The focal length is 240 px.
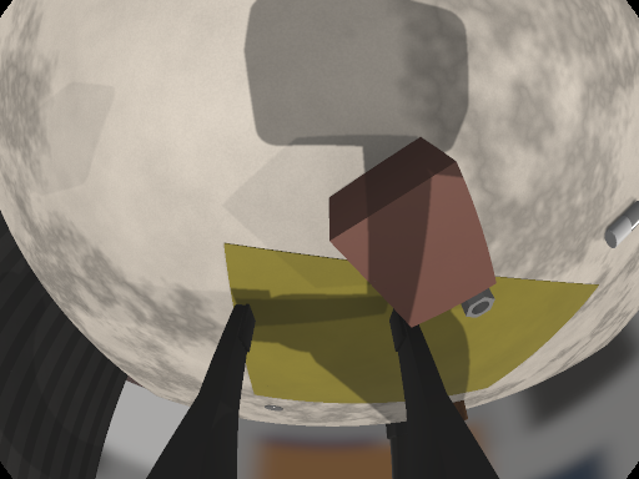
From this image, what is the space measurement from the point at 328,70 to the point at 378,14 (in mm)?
24

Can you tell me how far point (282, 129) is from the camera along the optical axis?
68 millimetres

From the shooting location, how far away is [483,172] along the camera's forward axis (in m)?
0.07

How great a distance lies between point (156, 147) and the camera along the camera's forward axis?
7.0 cm

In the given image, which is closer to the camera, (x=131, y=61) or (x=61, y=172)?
(x=131, y=61)

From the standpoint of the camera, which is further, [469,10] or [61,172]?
[61,172]

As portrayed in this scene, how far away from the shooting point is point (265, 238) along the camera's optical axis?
9.3 cm

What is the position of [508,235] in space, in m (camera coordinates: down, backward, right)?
(-0.002, -0.088, 0.087)

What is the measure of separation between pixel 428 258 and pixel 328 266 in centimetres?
4.5

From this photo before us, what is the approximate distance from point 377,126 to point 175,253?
0.10 meters

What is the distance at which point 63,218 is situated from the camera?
0.290 ft

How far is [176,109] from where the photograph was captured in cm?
6.2

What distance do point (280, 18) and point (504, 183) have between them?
0.317ft

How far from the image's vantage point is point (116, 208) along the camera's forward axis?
0.279 feet

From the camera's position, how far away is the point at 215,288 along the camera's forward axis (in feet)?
0.37

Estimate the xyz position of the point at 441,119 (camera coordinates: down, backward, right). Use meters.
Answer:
(-0.038, -0.063, 0.038)

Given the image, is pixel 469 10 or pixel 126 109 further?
pixel 126 109
